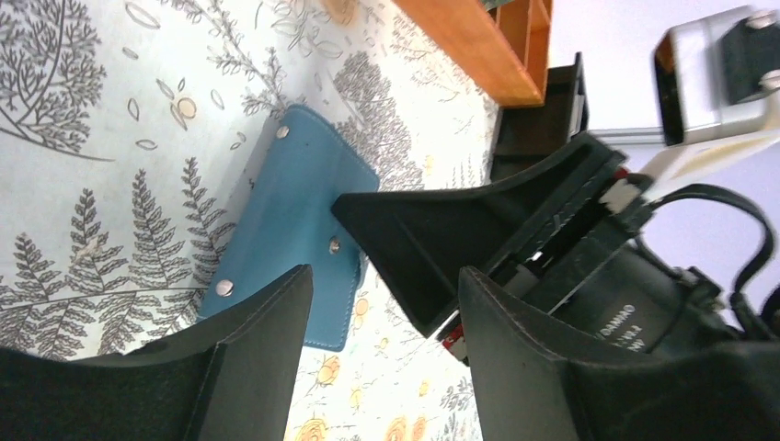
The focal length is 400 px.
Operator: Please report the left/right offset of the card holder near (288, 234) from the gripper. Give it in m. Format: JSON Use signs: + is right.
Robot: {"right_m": -0.044}
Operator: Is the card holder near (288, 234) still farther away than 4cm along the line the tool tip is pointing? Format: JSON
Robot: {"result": false}
